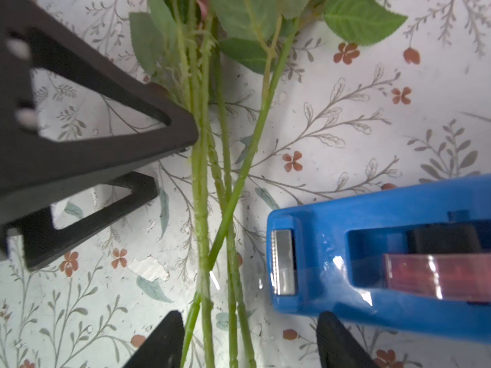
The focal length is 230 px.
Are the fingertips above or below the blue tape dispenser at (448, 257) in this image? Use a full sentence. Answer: In the image, the fingertips are below the blue tape dispenser at (448, 257).
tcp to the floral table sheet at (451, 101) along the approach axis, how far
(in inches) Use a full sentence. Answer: For the fingertips to be even with the floral table sheet at (451, 101), the arm must advance 3.2 in.
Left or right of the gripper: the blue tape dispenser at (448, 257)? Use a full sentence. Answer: The blue tape dispenser at (448, 257) is positioned to the gripper's right.
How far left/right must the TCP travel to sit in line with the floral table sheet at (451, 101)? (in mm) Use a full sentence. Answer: The side offset from the fingertips to the floral table sheet at (451, 101) works out to 117 mm right.
